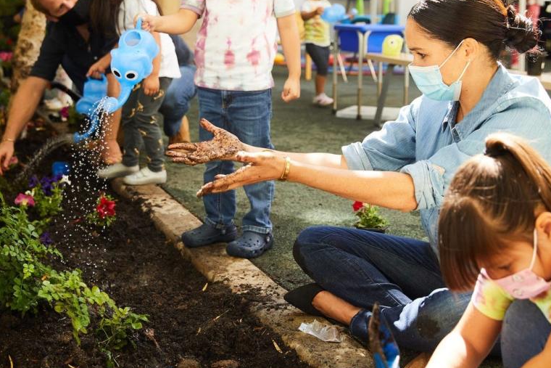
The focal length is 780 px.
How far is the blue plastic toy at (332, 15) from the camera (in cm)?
903.5
